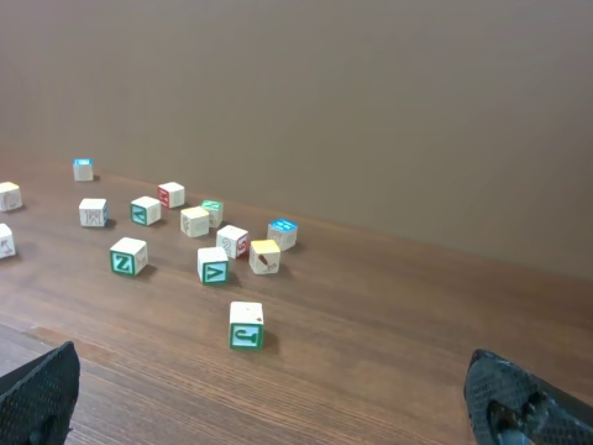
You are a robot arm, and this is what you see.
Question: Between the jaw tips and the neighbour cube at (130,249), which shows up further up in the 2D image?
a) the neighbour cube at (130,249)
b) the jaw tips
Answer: a) the neighbour cube at (130,249)

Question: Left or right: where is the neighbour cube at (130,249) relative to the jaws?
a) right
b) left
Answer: b) left

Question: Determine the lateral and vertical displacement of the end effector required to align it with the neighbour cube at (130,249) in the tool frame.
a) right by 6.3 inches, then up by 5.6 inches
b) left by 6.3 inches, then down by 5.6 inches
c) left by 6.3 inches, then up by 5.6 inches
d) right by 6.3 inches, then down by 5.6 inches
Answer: b) left by 6.3 inches, then down by 5.6 inches

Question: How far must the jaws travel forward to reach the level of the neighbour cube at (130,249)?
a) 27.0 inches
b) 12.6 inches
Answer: b) 12.6 inches

